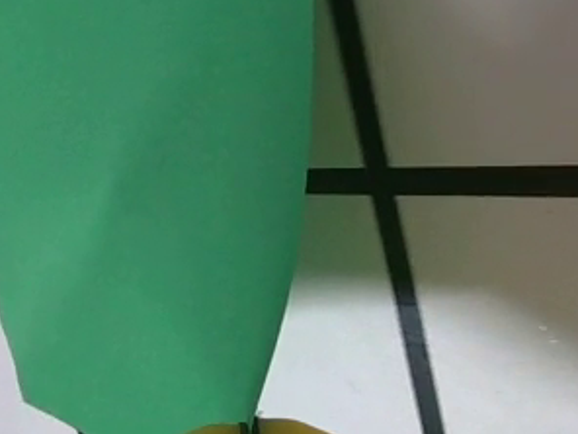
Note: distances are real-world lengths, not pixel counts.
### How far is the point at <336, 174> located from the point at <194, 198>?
2.5cm.

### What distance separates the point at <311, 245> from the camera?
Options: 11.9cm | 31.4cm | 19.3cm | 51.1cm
11.9cm

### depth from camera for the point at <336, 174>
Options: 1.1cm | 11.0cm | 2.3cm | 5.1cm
11.0cm

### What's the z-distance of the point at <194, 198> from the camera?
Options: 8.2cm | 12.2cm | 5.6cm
12.2cm

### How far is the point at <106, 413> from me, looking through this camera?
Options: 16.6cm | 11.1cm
16.6cm

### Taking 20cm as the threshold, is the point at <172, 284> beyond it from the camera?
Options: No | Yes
No

